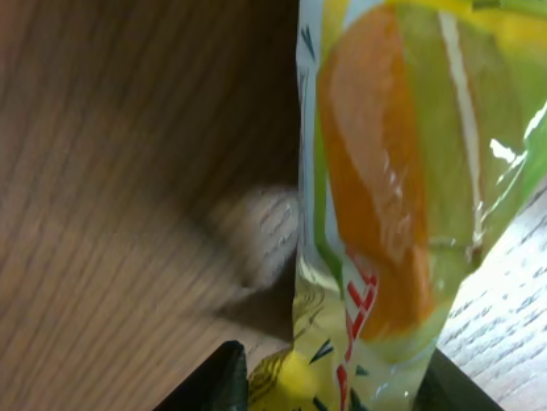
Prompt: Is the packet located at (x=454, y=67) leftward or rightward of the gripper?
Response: right

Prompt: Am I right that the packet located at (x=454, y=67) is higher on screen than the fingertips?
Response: yes

